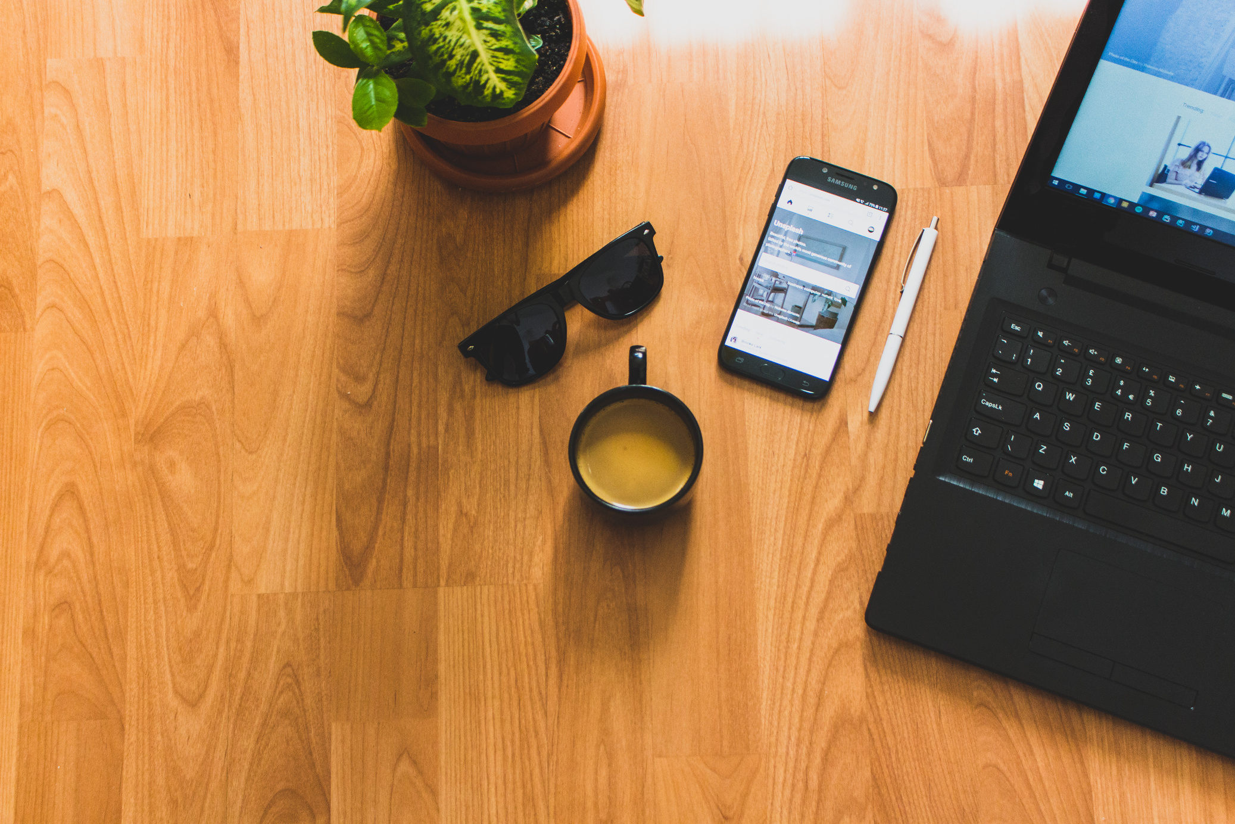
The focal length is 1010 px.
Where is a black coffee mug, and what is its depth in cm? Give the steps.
Location: (636, 446)
Endpoints: (635, 513), (638, 346)
Span in the image = sqrt((638 - 635)^2 + (513 - 346)^2) = 167 px
Real span: about 10.5 cm
Depth = focal length * real span / span in the image = 1010 * 10.5 / 167 = 63.5 cm
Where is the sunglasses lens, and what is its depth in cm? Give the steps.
Location: (521, 344)
Endpoints: (480, 362), (564, 324)
Span in the image = sqrt((564 - 480)^2 + (362 - 324)^2) = 92 px
Real span: about 6.1 cm
Depth = focal length * real span / span in the image = 1010 * 6.1 / 92 = 67.0 cm
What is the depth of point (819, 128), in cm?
70.1
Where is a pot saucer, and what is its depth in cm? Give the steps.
Location: (530, 157)
Endpoints: (441, 177), (604, 108)
Span in the image = sqrt((604 - 441)^2 + (177 - 108)^2) = 177 px
Real span: about 11.9 cm
Depth = focal length * real span / span in the image = 1010 * 11.9 / 177 = 67.9 cm
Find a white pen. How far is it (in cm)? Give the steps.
Location: (904, 309)
Endpoints: (872, 410), (933, 217)
Span in the image = sqrt((933 - 872)^2 + (410 - 217)^2) = 202 px
Real span: about 13.5 cm
Depth = focal length * real span / span in the image = 1010 * 13.5 / 202 = 67.5 cm
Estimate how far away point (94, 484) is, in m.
0.684
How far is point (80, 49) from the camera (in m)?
0.709
